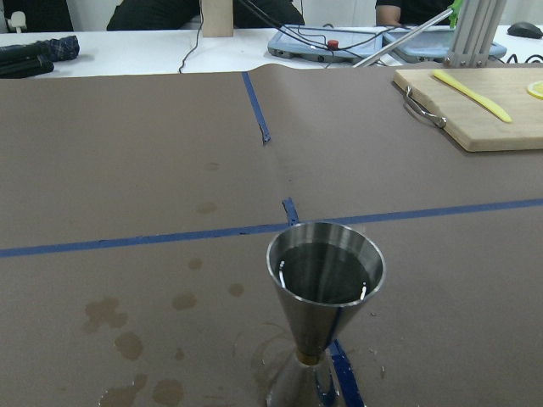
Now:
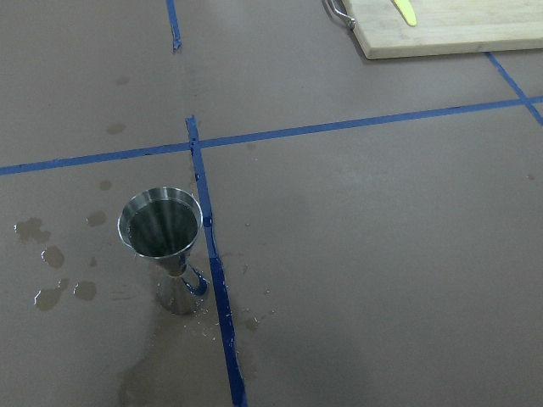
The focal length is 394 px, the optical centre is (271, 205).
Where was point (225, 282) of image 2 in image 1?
[358, 389]
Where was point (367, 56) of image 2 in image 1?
[467, 148]
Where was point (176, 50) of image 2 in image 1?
[265, 143]
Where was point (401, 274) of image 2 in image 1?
out of view
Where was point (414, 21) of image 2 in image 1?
[509, 119]
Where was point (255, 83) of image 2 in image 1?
[352, 171]
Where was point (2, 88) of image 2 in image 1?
[90, 171]
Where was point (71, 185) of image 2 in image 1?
[156, 262]
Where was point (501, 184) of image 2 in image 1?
out of view
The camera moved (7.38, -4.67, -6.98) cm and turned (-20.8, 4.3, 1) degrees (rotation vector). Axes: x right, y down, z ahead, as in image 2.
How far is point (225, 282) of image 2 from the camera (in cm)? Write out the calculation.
Match in image 1: (358, 389)
Lens distortion: small
Corrected for the turn = (358, 389) rotated by (20.8, -4.3, -1) degrees = (322, 232)
Parallax in x = 322 - 225 = 97 px
Pixels from centre = 322 - 271 = 51 px
Depth = (focal length * move right - pixels from centre * move ahead) / parallax = (394 * 7.38 - 51 * (-6.98)) / 97 = (2907.72 - (-355.98)) / 97 = 3263.7 / 97 = 33.6 cm
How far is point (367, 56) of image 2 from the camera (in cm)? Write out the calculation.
Match in image 1: (467, 148)
Lens distortion: small
Corrected for the turn = (467, 148) rotated by (20.8, -4.3, -1) degrees = (451, -12)
Parallax in x = 451 - 367 = 84 px
Pixels from centre = 451 - 271 = 180 px
Depth = (focal length * move right - pixels from centre * move ahead) / parallax = (394 * 7.38 - 180 * (-6.98)) / 84 = (2907.72 - (-1256.4)) / 84 = 4164.12 / 84 = 49.6 cm
